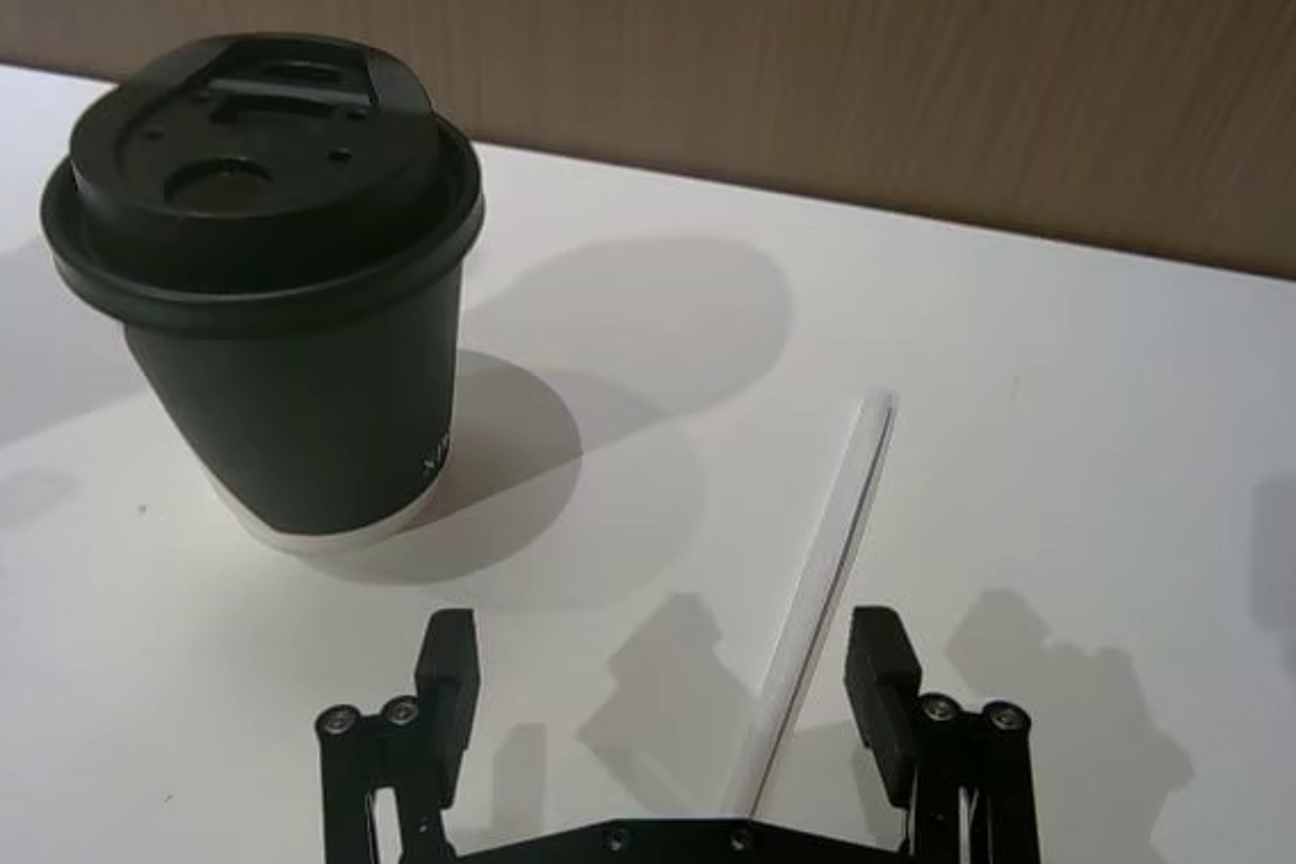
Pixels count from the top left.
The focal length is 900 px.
The true width of the cup is 86 millimetres.
When the cup and the straw are compared by distance to the camera, the closer is the cup.
